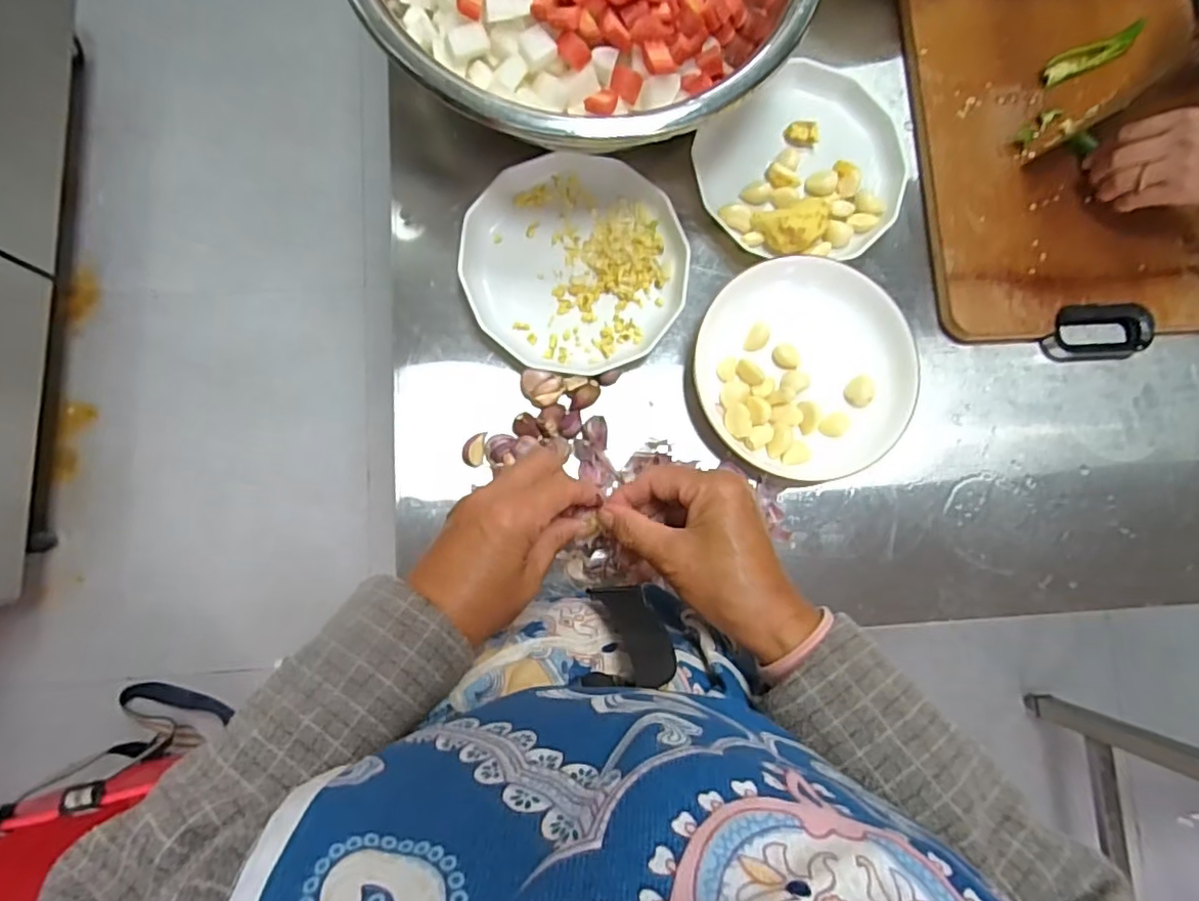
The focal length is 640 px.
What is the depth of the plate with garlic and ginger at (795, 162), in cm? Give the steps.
Edge pixels: (691, 158), (906, 158)
True span ≈ 20.3 cm
Span in pixels = 906 - 691 = 215 px
Distance from the camera = focal length · true span / span in pixels = 640 · 20.3 / 215 = 60.4 cm
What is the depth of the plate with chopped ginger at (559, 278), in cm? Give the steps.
Edge pixels: (456, 264), (690, 264)
True span ≈ 21.1 cm
Span in pixels = 690 - 456 = 234 px
Distance from the camera = focal length · true span / span in pixels = 640 · 21.1 / 234 = 57.7 cm
